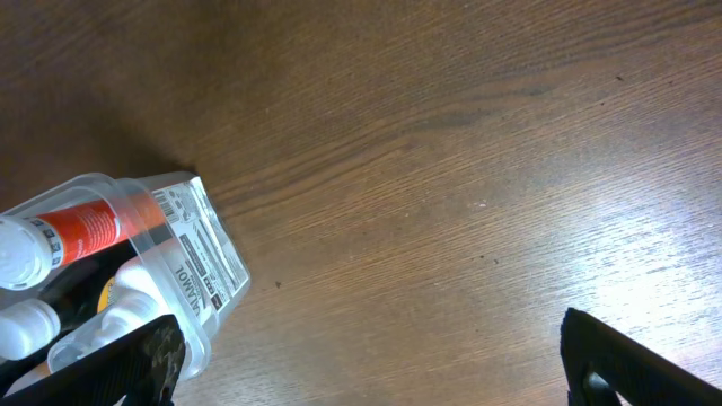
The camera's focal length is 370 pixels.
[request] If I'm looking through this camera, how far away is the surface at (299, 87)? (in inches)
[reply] 10.6 in
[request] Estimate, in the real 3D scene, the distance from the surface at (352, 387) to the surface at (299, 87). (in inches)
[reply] 10.1 in
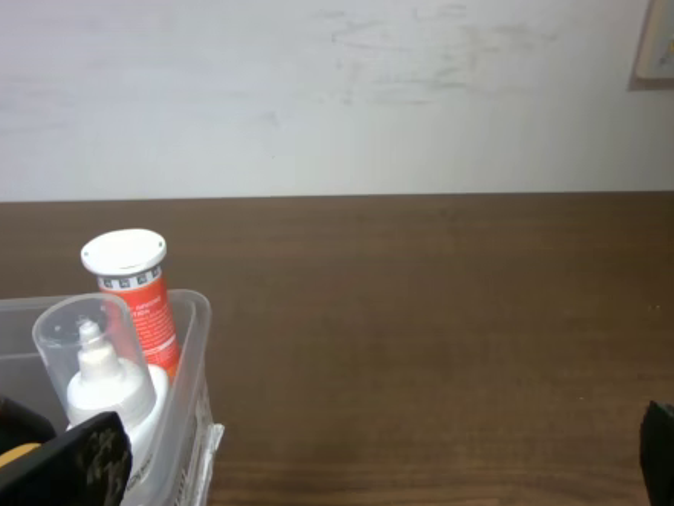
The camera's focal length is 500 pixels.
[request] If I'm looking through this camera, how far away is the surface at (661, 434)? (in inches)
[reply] 3.1 in
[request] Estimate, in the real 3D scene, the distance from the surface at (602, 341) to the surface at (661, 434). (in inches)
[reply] 13.0 in
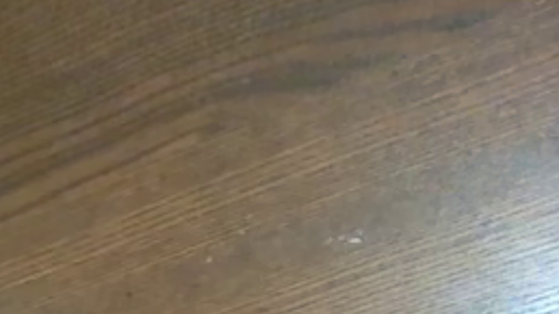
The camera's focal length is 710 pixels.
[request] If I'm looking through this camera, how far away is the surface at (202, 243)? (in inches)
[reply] 10.9 in
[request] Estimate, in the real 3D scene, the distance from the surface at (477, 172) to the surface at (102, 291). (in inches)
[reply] 5.9 in
